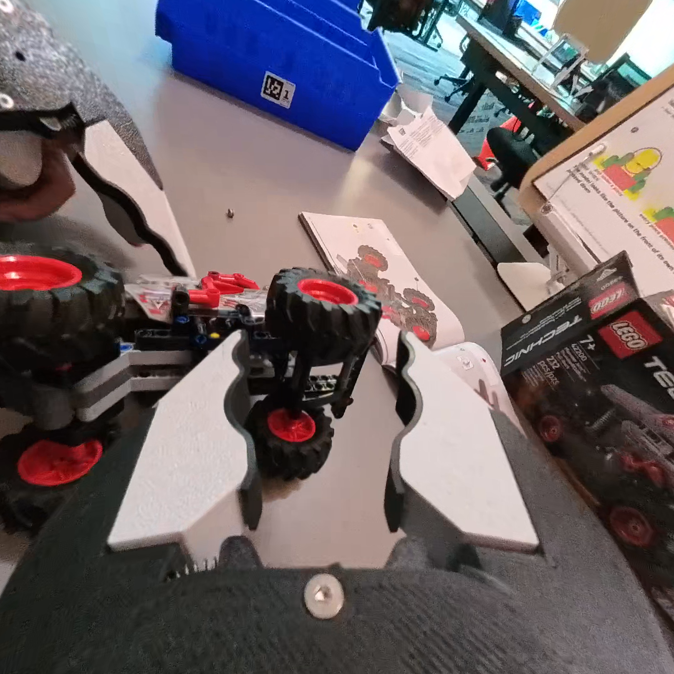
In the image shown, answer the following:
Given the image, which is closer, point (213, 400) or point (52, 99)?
point (213, 400)

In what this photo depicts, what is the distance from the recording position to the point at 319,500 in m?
0.215

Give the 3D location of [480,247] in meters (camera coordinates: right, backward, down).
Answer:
(0.224, -0.554, -0.136)

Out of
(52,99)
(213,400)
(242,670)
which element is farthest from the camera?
(52,99)

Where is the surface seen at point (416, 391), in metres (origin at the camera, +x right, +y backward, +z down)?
(0.023, -0.097, 0.016)

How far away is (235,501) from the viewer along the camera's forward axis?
2.59 inches

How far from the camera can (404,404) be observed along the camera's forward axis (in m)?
0.104

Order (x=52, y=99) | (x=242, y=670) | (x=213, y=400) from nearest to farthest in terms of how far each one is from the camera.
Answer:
(x=242, y=670)
(x=213, y=400)
(x=52, y=99)

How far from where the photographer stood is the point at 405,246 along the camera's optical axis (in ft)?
1.483

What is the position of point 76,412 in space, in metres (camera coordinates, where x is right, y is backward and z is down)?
(-0.110, -0.134, 0.032)

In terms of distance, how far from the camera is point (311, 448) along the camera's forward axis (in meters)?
0.183

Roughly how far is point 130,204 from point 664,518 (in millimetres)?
458

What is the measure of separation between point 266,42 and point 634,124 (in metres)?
0.434

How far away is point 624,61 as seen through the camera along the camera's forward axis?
2.000 meters

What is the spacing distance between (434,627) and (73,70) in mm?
262

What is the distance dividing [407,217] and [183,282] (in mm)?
381

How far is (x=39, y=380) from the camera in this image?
11.8 centimetres

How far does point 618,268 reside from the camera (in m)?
0.329

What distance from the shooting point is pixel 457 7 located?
5264 mm

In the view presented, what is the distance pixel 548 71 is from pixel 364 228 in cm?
239.2

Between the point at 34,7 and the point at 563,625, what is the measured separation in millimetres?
641
